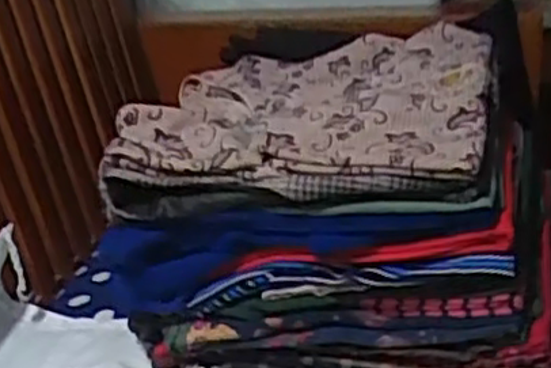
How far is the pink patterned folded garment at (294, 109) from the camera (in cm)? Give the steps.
Endpoints: (117, 112), (487, 109)
Real size ≈ 31.6 cm
Size in the image = √((487 - 117)² + (112 - 109)²) = 370 px
Focal length ≈ 880 px
Distance from the camera = focal length · real size / size in the image = 880 · 31.6 / 370 = 75.2 cm
